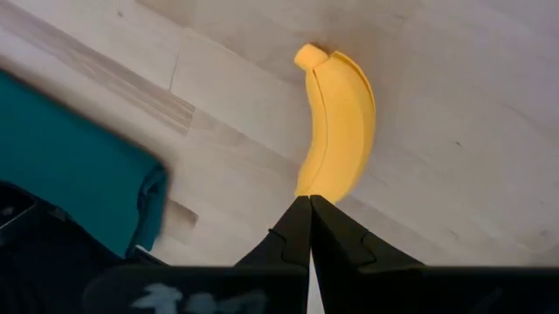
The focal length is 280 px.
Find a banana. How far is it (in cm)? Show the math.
Pixel: (336, 131)
Edge pixels: (311, 123), (375, 123)
Span in the image = 375 − 311 = 64 px
Physical span ≈ 3.4 cm
Distance from the camera = focal length × physical span ÷ span in the image = 280 × 3.4 ÷ 64 = 14.9 cm
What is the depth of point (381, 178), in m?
0.18
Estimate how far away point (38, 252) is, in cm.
28.5
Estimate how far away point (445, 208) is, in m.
0.18
